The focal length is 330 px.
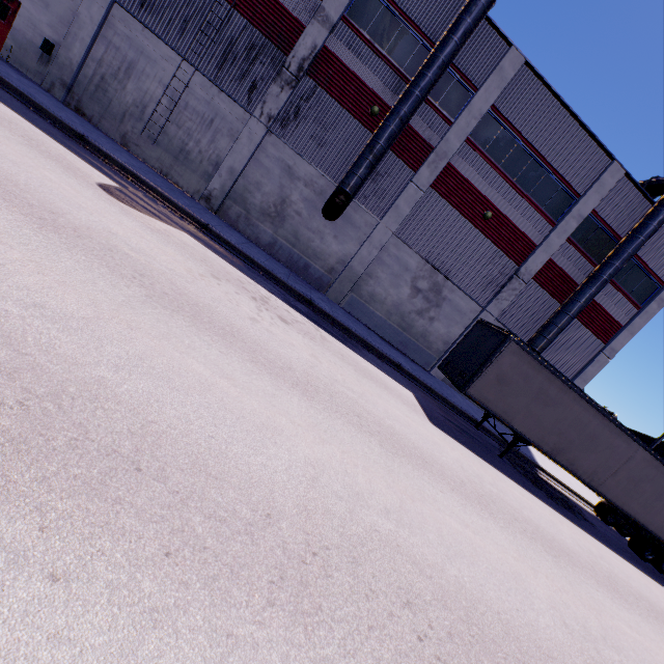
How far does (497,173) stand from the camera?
57.5 feet

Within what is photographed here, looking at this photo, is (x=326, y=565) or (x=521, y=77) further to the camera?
(x=521, y=77)

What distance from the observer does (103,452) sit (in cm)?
270

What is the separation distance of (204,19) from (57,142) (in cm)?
981

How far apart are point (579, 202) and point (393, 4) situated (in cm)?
1356

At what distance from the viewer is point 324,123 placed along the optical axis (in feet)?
53.6

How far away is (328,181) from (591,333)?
18359 mm

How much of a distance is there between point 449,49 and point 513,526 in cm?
1782

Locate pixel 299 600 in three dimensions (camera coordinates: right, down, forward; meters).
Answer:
(-0.27, 2.21, 2.73)

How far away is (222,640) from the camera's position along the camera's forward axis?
2.15 m

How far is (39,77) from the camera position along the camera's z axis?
1505 cm

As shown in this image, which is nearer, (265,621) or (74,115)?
(265,621)

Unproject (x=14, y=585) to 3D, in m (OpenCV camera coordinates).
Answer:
(-1.68, 1.34, 1.76)

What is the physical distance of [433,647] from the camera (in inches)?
127

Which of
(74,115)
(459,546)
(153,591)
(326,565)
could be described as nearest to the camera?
(153,591)

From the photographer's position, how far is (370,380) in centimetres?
1041

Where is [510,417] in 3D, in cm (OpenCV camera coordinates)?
(699, 334, 1297)

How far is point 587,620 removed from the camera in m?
5.99

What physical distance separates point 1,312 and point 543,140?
22.1 meters

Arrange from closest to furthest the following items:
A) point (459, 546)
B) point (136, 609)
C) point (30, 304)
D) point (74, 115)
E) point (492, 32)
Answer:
point (136, 609) → point (30, 304) → point (459, 546) → point (74, 115) → point (492, 32)

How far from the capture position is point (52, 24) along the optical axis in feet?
47.8

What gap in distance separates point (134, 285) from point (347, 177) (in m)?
12.5
